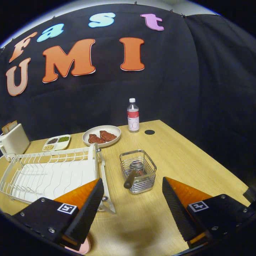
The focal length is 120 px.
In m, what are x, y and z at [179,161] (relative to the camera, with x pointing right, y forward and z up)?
(0.181, 0.365, -0.136)

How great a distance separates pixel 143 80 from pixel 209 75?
0.462 meters

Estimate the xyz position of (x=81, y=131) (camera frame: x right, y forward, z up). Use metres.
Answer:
(-0.308, 0.724, -0.026)

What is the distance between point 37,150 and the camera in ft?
1.592

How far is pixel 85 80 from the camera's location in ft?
1.958

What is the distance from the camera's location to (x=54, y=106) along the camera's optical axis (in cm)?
61.5

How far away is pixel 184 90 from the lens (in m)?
0.703

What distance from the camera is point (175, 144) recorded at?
472 mm

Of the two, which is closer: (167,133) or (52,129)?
(167,133)

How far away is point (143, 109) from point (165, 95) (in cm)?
19.4

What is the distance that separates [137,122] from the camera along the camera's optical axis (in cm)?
59.6

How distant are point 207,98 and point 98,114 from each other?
0.739m

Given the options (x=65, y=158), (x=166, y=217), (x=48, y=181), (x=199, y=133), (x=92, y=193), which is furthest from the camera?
(x=199, y=133)

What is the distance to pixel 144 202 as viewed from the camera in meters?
0.236

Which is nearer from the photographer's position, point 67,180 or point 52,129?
point 67,180

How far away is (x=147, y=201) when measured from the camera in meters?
0.238

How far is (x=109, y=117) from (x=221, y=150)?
80.8cm

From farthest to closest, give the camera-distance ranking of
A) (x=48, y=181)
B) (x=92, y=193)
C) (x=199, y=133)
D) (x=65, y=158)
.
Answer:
(x=199, y=133) → (x=65, y=158) → (x=48, y=181) → (x=92, y=193)

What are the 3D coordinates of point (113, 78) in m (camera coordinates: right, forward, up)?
(-0.088, 0.626, 0.338)

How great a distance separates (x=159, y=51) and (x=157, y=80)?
0.249 m

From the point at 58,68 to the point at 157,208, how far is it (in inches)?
33.86

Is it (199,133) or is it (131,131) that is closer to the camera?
(131,131)

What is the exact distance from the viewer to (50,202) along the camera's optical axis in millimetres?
62
